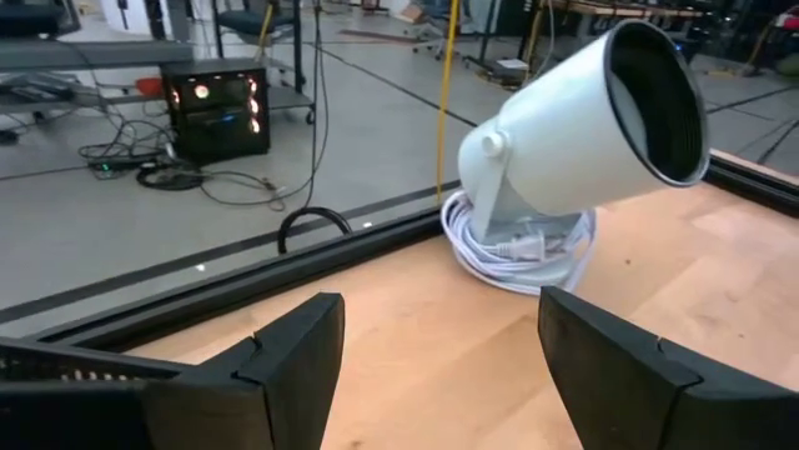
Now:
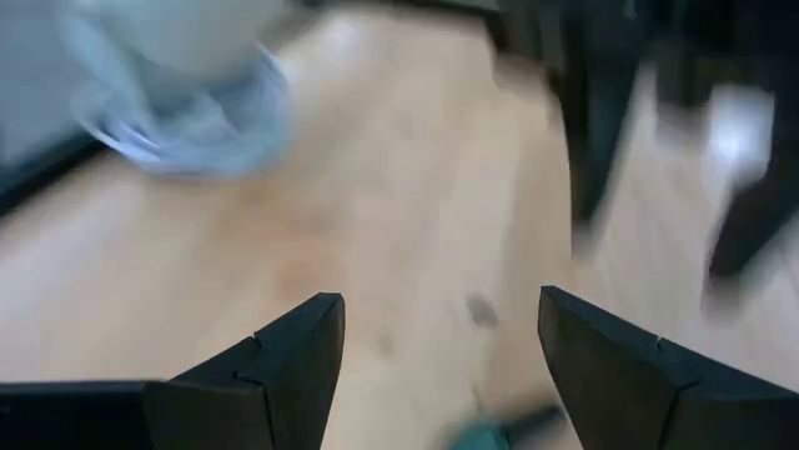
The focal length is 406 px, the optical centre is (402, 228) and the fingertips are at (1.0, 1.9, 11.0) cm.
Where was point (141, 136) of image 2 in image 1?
[470, 237]
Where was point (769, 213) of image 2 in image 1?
out of view
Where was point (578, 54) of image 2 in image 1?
out of view
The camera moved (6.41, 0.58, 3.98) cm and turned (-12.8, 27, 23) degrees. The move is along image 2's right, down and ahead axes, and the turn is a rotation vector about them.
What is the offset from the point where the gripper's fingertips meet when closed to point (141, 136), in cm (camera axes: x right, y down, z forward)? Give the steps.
Same point in image 1: (470, 237)
Lens distortion: small
Without the rotation = (470, 237) rotated by (12.8, -27, -23) degrees = (256, 156)
Shift in x = 256 - 141 = 115 px
Pixels from centre = 256 - 402 = -146 px
Depth = (focal length · move right - pixels from centre · move ahead) / shift = (406 · 6.41 - (-146) · 3.98) / 115 = (2602.46 - (-581.08)) / 115 = 3183.54 / 115 = 27.7 cm
Right of the camera ≈ -18.0 cm
Down from the camera ≈ -6.4 cm
From the fingertips = (right, down, depth) - fingertips = (-18.0, -6.4, 27.7) - (1.0, 1.9, 11.0) = (-19.0, -8.3, 16.7) cm
Between the fingers? no
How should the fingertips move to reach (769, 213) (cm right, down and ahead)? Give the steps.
Same point in image 1: out of view, so can't triangulate
Estimated depth ≈ 13.5 cm
Right of the camera ≈ 12.4 cm
Down from the camera ≈ -0.5 cm
From the fingertips = (right, down, depth) - fingertips = (12.4, -0.5, 13.5) - (1.0, 1.9, 11.0) = (11.4, -2.4, 2.5) cm
Between the fingers? no
